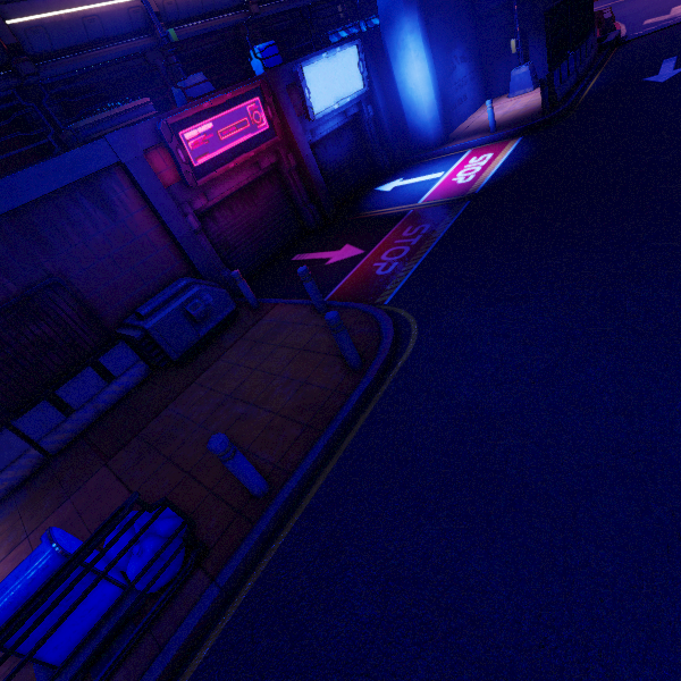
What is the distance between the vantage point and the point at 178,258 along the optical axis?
960cm

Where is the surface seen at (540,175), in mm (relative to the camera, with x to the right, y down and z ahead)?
(5113, -4231, 9259)

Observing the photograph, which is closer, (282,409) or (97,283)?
(282,409)

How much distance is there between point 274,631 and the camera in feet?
11.7

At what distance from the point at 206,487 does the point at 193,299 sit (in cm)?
464

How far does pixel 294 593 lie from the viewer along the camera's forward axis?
376 centimetres

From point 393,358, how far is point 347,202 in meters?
10.3

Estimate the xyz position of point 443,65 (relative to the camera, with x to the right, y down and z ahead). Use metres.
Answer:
(4.22, -11.35, 14.82)

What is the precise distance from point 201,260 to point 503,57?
683 inches

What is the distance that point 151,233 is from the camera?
9.03 m

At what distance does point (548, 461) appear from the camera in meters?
3.78

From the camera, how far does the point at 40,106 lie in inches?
450

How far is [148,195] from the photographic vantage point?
8613 millimetres

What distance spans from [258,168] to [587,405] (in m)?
11.2

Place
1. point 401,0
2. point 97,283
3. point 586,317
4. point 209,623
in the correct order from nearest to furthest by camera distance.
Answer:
point 209,623, point 586,317, point 97,283, point 401,0

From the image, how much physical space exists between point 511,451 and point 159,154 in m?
9.99

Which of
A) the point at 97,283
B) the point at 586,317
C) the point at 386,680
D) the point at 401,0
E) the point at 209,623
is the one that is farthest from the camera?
the point at 401,0

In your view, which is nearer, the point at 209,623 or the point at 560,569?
the point at 560,569

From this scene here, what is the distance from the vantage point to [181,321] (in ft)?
26.8

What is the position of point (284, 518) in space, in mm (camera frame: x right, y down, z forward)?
(-690, 2160, 4457)

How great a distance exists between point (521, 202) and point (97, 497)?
10362 mm

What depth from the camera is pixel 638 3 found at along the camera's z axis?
2457 cm

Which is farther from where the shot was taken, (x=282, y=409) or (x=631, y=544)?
(x=282, y=409)
